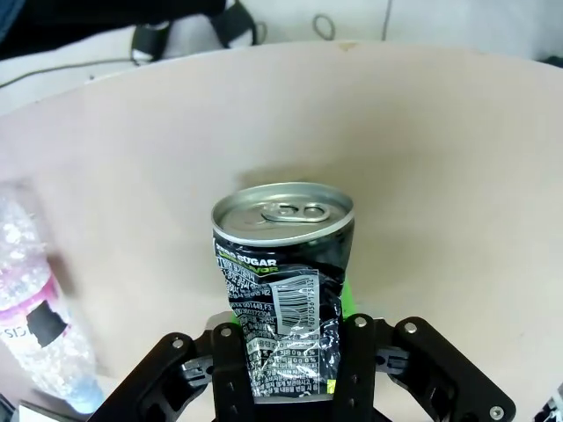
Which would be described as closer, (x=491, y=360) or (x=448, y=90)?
(x=448, y=90)

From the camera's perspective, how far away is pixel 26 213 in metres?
0.142

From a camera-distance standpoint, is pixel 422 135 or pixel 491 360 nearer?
pixel 422 135

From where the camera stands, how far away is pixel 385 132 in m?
0.118

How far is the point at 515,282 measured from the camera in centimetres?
14.6

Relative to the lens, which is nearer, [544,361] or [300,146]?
[300,146]

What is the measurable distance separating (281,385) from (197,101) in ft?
0.357

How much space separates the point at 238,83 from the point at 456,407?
13.0 centimetres

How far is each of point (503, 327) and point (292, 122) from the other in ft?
0.581

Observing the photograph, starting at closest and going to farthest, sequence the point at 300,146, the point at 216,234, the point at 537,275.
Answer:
the point at 216,234, the point at 300,146, the point at 537,275

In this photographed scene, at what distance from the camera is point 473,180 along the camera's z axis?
0.124 m

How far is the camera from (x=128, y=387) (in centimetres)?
7.8

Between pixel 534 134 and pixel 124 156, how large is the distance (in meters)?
0.186

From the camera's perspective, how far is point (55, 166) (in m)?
0.128

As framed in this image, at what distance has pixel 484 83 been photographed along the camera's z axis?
10.7 centimetres

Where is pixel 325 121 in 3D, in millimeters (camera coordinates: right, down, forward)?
(15, -36, 118)

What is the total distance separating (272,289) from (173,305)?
8.7 centimetres

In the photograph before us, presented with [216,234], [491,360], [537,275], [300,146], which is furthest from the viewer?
[491,360]

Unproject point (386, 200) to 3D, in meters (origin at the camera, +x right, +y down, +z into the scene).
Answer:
(0.043, -0.007, 0.130)

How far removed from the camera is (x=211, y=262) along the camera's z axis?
5.78 inches

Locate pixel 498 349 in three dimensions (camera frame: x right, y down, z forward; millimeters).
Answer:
(144, 90, 169)

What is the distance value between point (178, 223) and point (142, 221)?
0.018m

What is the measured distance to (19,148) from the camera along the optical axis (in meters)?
0.124
